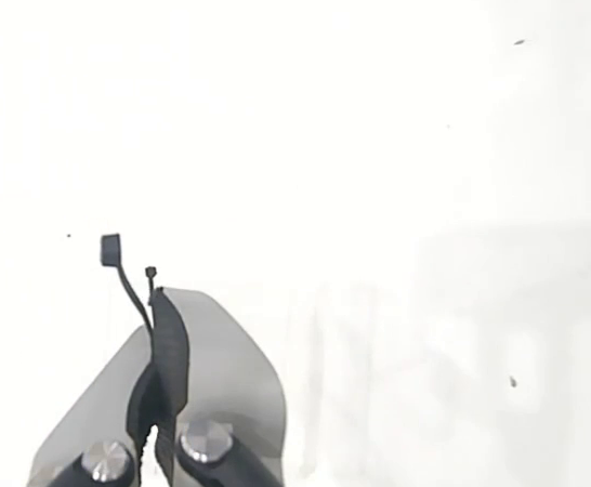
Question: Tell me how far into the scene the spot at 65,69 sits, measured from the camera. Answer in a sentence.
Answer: From where the picture was taken, the spot at 65,69 is about 318 mm away.

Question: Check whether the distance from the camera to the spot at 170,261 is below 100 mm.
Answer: No

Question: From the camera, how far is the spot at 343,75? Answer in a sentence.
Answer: The range from the camera to the spot at 343,75 is 267 mm.

